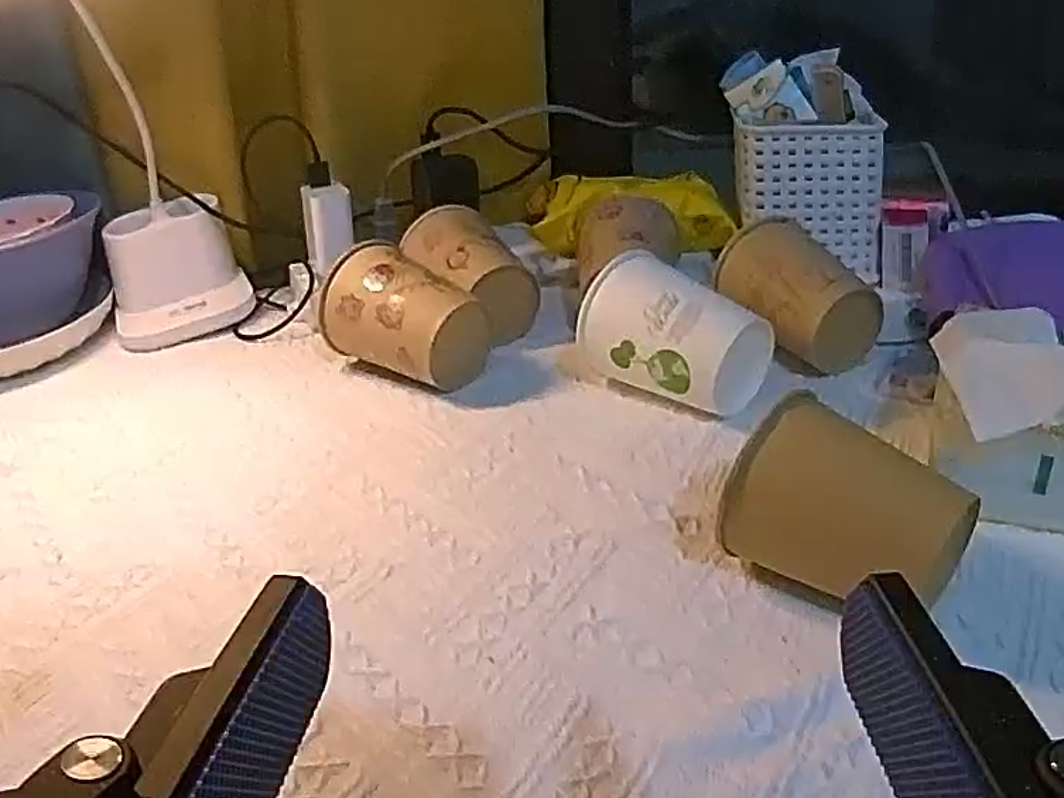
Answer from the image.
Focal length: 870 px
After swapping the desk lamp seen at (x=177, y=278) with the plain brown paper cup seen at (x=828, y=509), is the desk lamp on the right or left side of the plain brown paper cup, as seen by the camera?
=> Right
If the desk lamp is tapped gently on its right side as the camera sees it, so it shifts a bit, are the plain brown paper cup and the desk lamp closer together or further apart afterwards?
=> Further apart
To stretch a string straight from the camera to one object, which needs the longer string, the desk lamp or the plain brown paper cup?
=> The desk lamp
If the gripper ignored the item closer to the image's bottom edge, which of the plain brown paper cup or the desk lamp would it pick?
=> The desk lamp
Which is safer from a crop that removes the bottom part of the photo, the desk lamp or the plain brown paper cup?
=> The desk lamp
